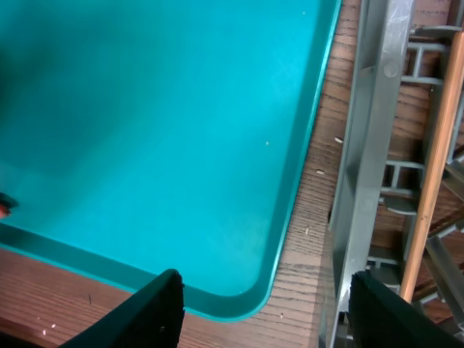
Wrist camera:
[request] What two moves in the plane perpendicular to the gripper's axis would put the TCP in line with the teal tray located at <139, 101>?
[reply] left: 10.0cm, up: 2.0cm
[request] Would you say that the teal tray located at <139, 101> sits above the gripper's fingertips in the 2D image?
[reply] yes
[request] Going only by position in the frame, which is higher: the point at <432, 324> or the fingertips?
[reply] the fingertips
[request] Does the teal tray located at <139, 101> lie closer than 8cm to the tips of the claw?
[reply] no
